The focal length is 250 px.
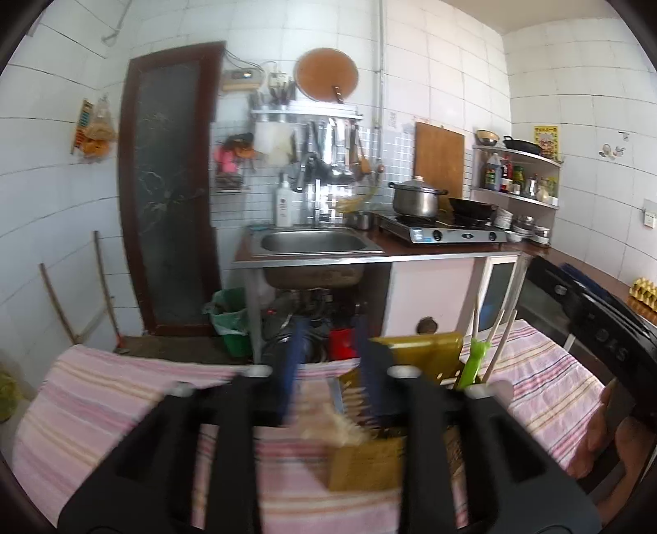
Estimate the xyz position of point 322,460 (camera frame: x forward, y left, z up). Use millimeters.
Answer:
(229, 7, -232)

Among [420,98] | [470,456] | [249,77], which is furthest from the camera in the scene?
[420,98]

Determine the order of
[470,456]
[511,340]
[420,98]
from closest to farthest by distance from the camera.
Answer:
[470,456] < [511,340] < [420,98]

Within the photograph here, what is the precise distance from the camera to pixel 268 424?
0.07 meters

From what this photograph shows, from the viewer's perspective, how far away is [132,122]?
0.99m

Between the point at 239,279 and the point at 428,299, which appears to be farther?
the point at 239,279

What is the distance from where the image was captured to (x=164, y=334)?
146.1 centimetres

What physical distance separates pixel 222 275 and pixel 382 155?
1.19 metres

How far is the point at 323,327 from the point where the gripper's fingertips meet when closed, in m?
1.27

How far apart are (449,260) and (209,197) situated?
51.08 inches

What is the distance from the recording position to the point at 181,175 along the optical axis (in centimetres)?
119.3

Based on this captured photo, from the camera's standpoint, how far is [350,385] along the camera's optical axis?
0.21m

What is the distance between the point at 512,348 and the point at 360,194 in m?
1.20

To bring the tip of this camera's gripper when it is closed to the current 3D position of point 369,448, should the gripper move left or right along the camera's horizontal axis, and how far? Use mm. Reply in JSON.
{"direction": "right", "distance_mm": 30}

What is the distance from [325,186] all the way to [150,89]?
125.8 cm

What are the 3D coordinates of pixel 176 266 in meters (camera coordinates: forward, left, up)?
(1.362, 0.933, -0.031)

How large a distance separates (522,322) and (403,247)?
0.66 m

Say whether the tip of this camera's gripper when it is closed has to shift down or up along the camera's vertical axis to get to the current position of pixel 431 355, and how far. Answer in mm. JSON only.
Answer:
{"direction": "down", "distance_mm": 53}

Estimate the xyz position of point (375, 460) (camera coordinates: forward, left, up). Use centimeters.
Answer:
(15.5, -3.8, -16.0)

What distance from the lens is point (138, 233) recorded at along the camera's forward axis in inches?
48.22

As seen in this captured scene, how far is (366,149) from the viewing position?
136.1cm

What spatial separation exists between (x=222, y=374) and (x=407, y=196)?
1.08 m

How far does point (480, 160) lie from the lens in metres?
1.55

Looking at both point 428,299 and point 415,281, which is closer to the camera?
point 415,281

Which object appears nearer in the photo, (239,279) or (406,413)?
(406,413)

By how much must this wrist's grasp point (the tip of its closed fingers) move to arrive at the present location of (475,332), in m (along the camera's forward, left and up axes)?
(0.091, -0.150, -0.037)

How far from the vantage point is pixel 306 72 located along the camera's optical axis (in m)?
1.12
